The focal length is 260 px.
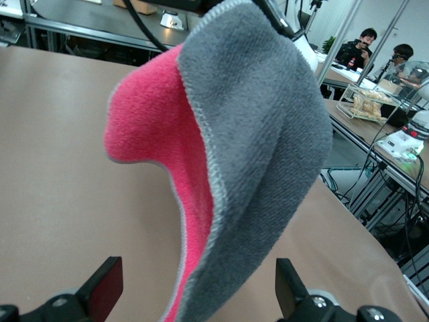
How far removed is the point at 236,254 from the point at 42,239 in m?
0.497

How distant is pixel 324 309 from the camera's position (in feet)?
0.325

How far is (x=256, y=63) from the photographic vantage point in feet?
0.430

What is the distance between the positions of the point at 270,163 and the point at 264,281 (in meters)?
0.494

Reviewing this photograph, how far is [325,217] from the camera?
2.532 feet

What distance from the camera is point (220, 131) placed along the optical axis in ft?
0.414

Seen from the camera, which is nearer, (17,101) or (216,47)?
(216,47)

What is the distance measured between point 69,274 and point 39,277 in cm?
4.4

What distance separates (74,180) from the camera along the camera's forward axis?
2.030 ft

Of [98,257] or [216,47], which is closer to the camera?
[216,47]

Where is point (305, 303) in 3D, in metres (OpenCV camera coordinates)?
(0.036, 0.057, 0.105)

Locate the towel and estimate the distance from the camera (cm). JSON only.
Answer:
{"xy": [248, 167], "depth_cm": 12.2}

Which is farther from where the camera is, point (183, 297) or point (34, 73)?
point (34, 73)

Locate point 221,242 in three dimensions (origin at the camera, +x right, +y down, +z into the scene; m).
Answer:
(0.002, 0.037, 0.122)

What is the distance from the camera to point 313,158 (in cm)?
13.8

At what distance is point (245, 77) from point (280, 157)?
4.4 cm

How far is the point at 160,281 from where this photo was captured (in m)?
0.489

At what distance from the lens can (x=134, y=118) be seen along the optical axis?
0.140 metres
